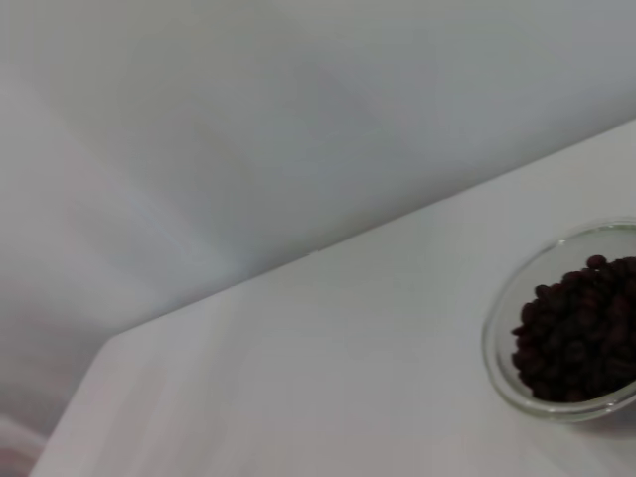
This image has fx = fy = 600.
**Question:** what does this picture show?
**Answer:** a clear bowl of dark brown beans sits on a white surface next to a plain pale wall, partly cut off at the right edge.

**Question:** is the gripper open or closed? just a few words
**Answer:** can't tell, gripper not visible

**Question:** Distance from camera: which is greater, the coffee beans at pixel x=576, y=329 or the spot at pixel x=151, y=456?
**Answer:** spot at pixel x=151, y=456

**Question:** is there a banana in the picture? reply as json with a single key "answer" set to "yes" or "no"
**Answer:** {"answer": "no"}

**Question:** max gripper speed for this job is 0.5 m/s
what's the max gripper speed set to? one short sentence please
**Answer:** the max gripper speed is 0.5 m/s.

